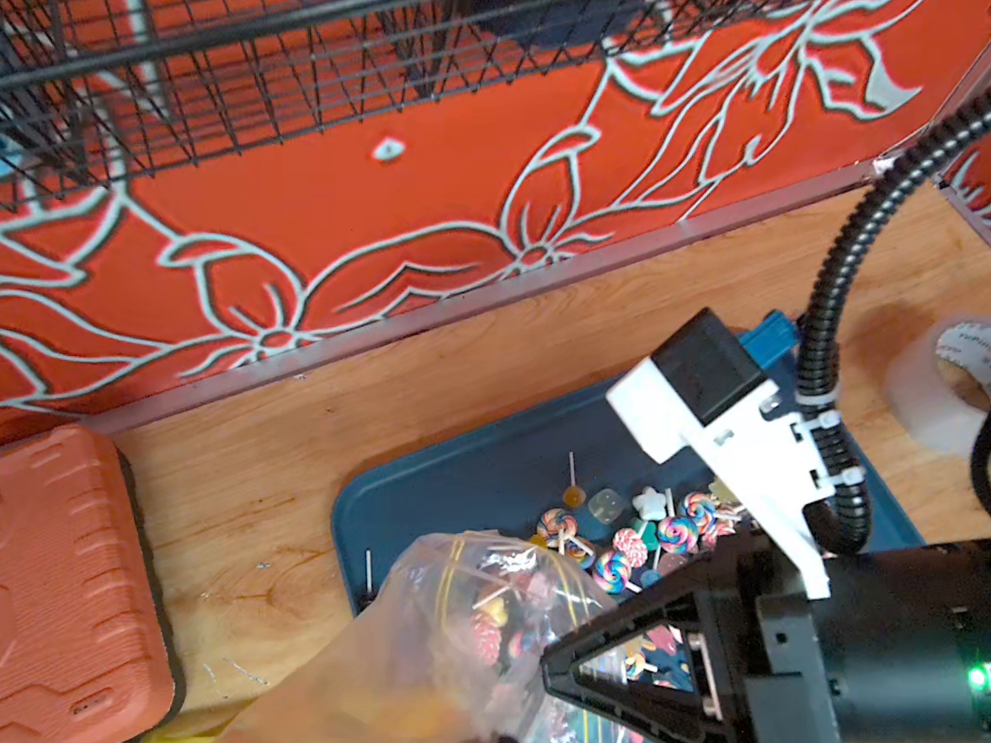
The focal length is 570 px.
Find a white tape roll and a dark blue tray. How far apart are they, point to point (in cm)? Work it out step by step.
White tape roll: pixel (967, 342), depth ≈ 44.5 cm
Dark blue tray: pixel (484, 478), depth ≈ 41.8 cm
Gap in the image plane ≈ 39.3 cm
Depth gap = 44.5 - 41.8 = 2.7 cm
Straight-line distance = √(gap in the image plane² + depth gap²) = √(39.3² + 2.7²) = 39.4 cm
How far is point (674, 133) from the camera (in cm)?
45.6
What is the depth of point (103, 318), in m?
0.386
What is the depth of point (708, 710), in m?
0.212
